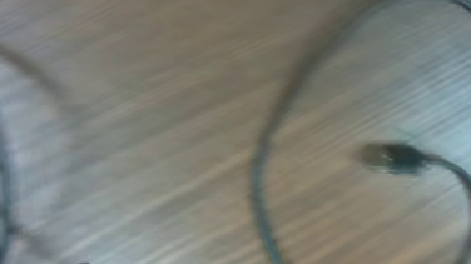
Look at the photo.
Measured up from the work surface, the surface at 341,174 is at 0.000m.
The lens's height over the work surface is 0.196m.
